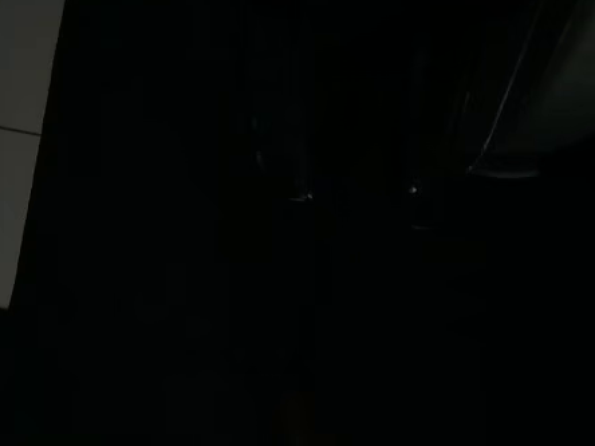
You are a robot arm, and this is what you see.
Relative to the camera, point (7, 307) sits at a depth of seventy centimetres.
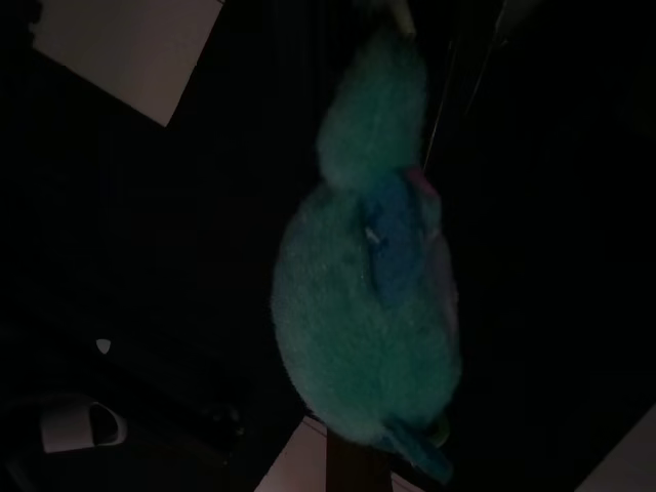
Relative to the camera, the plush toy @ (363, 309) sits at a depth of seven centimetres.
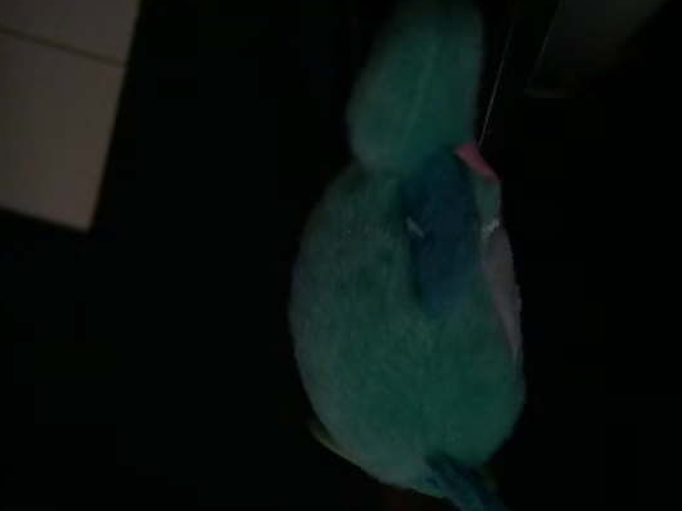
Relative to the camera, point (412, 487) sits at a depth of nine centimetres.
